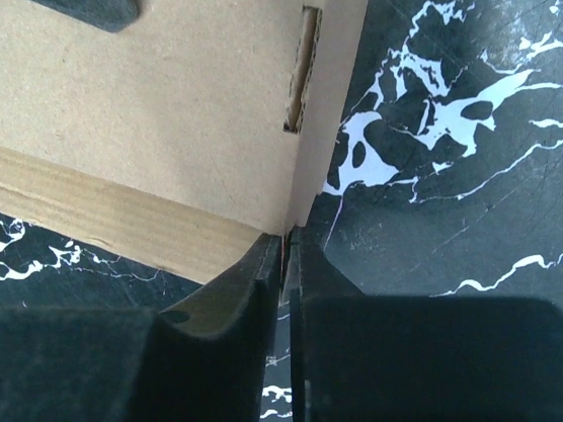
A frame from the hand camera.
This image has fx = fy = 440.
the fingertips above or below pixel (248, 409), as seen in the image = Above.
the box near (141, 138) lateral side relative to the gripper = Left.
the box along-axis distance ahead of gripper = 0.5 cm.
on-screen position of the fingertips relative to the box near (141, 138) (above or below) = Below.
